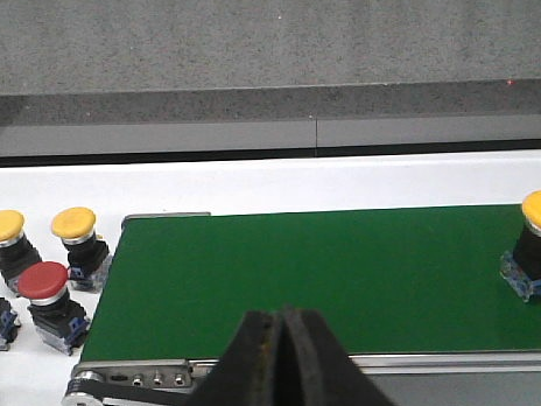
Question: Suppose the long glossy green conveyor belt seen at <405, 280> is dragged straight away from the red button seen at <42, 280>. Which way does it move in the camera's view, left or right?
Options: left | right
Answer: right

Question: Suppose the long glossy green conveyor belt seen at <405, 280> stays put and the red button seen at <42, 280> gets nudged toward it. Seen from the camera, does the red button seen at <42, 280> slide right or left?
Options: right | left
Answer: right

